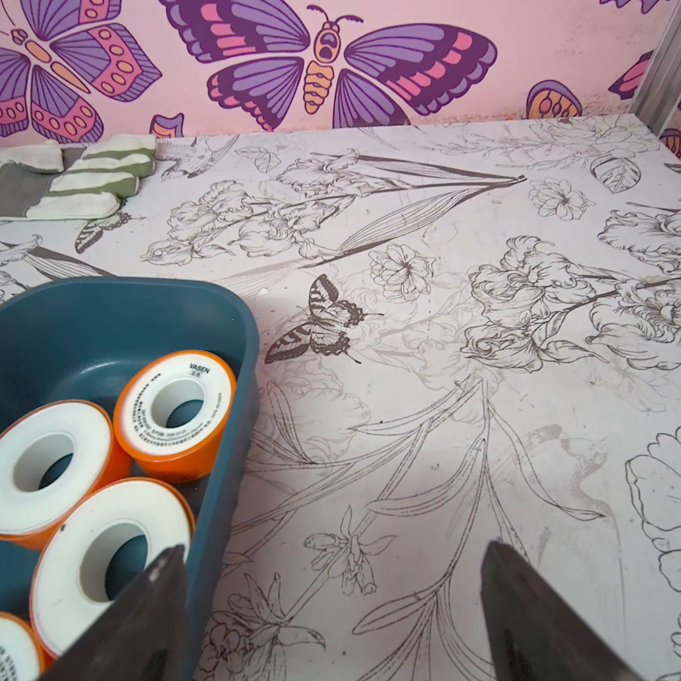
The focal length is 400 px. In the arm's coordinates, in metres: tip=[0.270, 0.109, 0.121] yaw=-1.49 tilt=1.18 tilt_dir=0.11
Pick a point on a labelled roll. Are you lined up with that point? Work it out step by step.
Labelled roll: pixel (17, 510)
Going straight down, the gripper lands at: (351, 640)
Gap right in the picture ≈ -0.162 m
Gap up in the picture ≈ 0.043 m
Picture right, in the arm's axes = (cos(yaw), sin(yaw)) = (cos(-1.49), sin(-1.49)) = (0.081, -0.997)
Picture up, in the arm's axes = (-sin(yaw), cos(yaw)) = (0.997, 0.081)
Move = gap right × picture right + gap up × picture up = -0.162 × (0.081, -0.997) + 0.043 × (0.997, 0.081) = (0.030, 0.165) m
New position = tip + move = (0.270, 0.109) + (0.030, 0.165) = (0.300, 0.274) m
Length of the move = √(0.030² + 0.165²) = 0.168 m
Lined up (within 0.02 m)? 0.168 ≥ 0.02, so no
